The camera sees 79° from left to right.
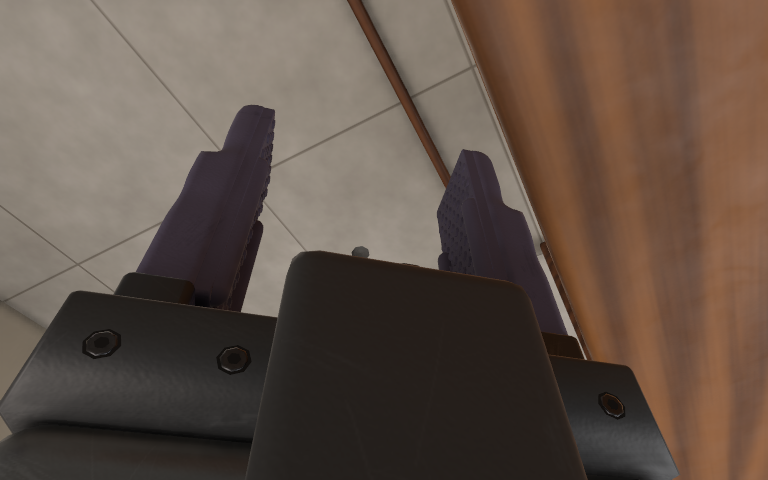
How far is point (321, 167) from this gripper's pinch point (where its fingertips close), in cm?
104.0

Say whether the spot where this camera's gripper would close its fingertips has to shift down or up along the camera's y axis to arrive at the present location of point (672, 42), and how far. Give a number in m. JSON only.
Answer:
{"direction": "up", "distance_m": 0.073}

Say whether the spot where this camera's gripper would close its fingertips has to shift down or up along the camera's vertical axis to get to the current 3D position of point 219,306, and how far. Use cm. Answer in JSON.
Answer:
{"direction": "down", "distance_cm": 3.9}

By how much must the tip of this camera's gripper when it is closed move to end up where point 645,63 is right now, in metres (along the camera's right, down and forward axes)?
(0.140, -0.065, 0.080)

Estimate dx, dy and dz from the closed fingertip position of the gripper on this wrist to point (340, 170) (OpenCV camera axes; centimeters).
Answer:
(-10.4, -15.2, 102.4)

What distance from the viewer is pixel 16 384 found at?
2.27 inches

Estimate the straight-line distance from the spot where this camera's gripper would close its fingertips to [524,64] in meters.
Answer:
0.129

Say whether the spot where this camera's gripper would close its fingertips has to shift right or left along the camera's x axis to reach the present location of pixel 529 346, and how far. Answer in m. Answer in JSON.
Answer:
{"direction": "right", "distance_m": 0.024}

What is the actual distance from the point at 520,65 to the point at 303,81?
2.862 ft

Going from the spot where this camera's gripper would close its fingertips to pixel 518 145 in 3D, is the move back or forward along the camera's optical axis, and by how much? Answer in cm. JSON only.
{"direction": "forward", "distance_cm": 11.3}

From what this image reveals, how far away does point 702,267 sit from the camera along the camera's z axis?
1.088 feet

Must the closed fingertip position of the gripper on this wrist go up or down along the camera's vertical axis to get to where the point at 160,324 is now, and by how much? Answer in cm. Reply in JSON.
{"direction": "down", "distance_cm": 3.8}

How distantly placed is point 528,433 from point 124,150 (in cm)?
128.7

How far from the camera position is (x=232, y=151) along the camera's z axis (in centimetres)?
12.0

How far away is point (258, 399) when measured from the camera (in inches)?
2.50

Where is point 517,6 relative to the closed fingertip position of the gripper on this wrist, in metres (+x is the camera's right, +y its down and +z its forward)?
(0.070, -0.084, 0.062)

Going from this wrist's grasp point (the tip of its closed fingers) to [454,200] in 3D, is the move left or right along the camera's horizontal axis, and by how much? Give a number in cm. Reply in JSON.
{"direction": "right", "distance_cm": 3.0}

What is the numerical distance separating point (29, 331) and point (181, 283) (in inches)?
72.11

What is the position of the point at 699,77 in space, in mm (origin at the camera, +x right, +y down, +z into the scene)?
(164, -85, 242)

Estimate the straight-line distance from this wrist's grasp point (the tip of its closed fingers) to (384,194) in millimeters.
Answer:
1078
